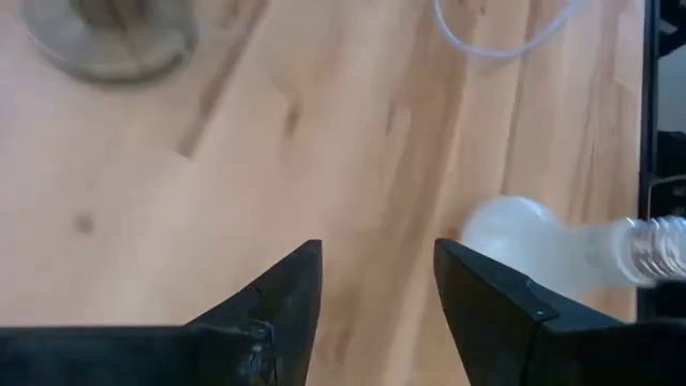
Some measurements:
Prompt: depth of the surface at (x=51, y=184)
(in cm) No need to be exact.
Response: Somewhere near 20 centimeters.

Prompt: How much deeper does the surface at (x=445, y=213) sit in the image than the surface at (x=192, y=182) (cm)? No need to be exact.
Response: 5 centimeters more distance.

Prompt: Estimate how far the surface at (x=445, y=213) lies from the surface at (x=382, y=188) in the physical scene. (in cm) No need to be exact.
Response: Approximately 6 centimeters.

Prompt: If I'm looking through this camera, how far away is the surface at (x=434, y=164) (cm)? No need to be exact.
Response: Roughly 28 centimeters from the viewpoint.

Prompt: distance camera the surface at (x=382, y=188)
(in cm) No need to be exact.
Response: That's 26 centimeters.

